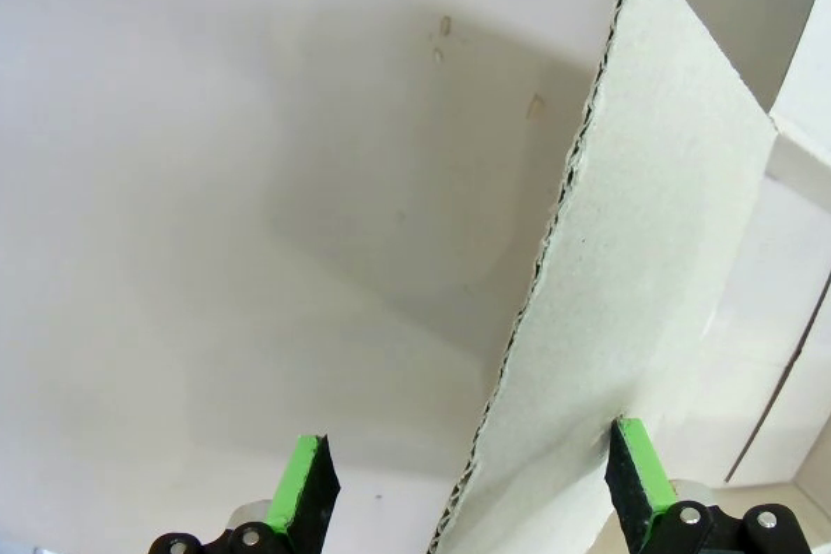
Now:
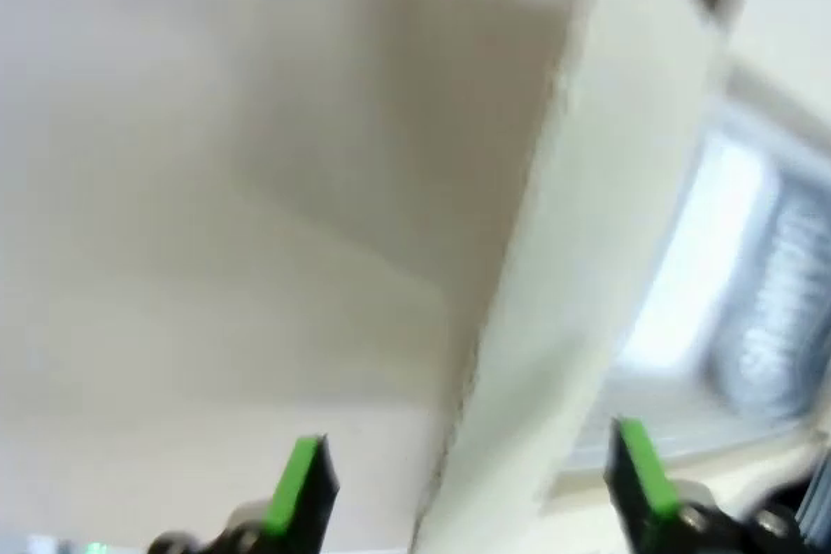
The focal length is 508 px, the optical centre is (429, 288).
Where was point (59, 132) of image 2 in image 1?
[110, 162]
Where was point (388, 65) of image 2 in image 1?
[451, 134]
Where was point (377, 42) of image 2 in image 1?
[441, 110]
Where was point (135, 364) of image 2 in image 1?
[161, 404]
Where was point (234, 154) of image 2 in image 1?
[284, 210]
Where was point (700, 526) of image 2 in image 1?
on the gripper
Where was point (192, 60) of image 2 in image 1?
[250, 108]
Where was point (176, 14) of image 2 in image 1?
[238, 59]
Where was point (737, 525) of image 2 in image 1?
on the gripper
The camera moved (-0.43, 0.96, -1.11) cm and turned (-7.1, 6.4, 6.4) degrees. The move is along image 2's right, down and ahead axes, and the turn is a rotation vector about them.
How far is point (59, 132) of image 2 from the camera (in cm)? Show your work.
Same point in image 1: (110, 162)
Lens distortion: too large to triangulate
Depth ≈ 19.2 cm
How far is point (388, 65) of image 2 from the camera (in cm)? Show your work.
Same point in image 1: (451, 134)
Lens distortion: too large to triangulate
Depth ≈ 23.1 cm
